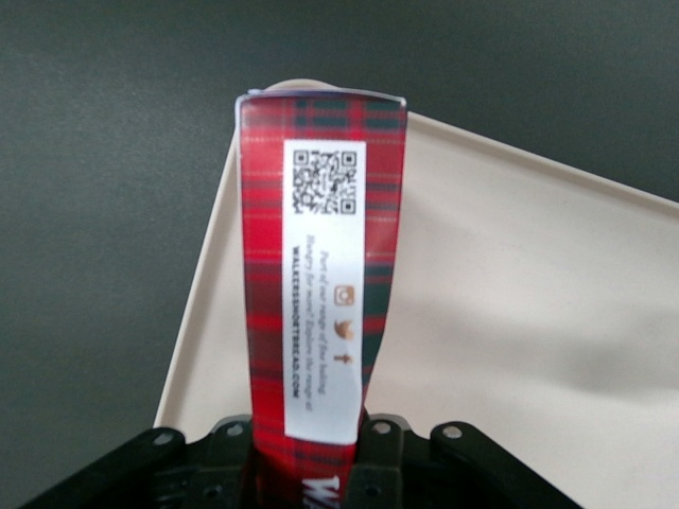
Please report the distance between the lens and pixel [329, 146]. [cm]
About 9.1 centimetres.
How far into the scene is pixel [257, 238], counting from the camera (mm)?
About 102 millimetres.
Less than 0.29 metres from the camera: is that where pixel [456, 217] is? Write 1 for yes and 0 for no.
1
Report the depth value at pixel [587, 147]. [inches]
About 9.1 inches.
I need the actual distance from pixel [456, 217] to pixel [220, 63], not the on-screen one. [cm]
About 14.8 centimetres.
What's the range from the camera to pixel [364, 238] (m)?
About 0.098 metres.
